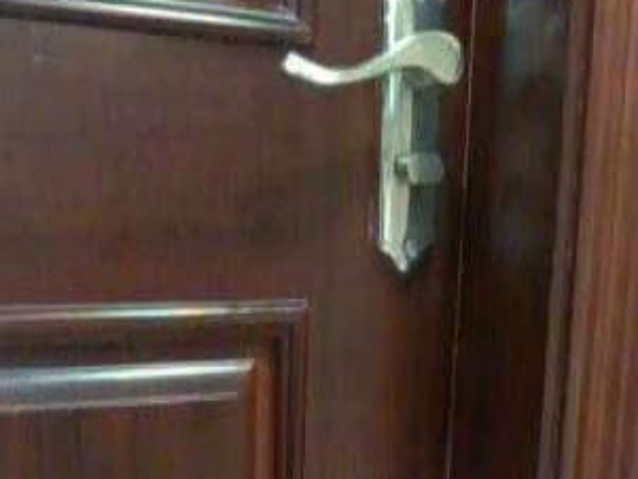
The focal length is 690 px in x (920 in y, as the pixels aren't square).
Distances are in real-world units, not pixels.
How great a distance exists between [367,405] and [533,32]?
0.724ft

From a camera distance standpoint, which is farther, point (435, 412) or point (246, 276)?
point (435, 412)

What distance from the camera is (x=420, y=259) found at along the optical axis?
507 mm

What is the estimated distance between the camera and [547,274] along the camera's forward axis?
44.2 centimetres

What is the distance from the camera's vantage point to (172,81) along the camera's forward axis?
0.44 meters

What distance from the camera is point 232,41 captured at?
453mm

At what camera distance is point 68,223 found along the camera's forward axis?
16.65 inches

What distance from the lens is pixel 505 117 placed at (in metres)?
0.48

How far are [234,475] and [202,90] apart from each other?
0.20 metres

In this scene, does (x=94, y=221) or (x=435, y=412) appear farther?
(x=435, y=412)

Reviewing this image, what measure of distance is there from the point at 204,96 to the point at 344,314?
0.15 m

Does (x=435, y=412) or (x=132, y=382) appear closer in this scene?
(x=132, y=382)

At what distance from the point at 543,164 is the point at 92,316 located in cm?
29.4

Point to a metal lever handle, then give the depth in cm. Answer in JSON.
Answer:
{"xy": [401, 66], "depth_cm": 44.2}

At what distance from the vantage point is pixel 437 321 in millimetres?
518

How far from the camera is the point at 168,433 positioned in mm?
452

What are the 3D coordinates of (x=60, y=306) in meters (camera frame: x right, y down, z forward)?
(-0.158, 0.031, 0.423)

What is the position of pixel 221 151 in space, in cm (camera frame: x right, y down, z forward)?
(-6.2, -4.1, 45.5)
